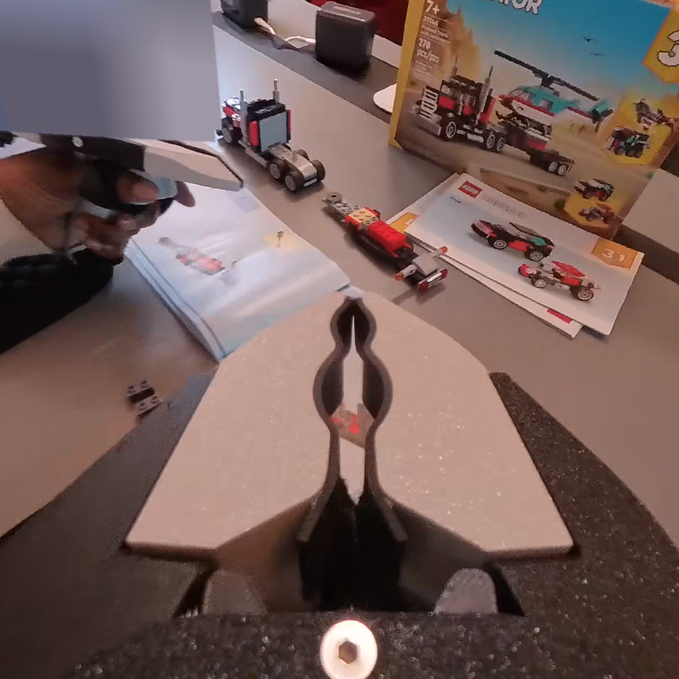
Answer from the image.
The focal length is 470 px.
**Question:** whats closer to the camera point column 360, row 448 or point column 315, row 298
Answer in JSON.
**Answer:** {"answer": "point column 360, row 448"}

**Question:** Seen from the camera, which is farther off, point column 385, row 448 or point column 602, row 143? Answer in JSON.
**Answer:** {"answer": "point column 602, row 143"}

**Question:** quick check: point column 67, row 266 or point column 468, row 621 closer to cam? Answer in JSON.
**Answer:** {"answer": "point column 468, row 621"}

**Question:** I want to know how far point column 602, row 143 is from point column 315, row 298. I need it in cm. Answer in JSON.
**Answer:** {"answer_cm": 28.4}

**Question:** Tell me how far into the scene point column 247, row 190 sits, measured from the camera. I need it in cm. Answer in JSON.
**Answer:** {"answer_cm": 46.0}

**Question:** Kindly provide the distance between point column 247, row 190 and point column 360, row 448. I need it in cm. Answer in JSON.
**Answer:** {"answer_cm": 28.5}

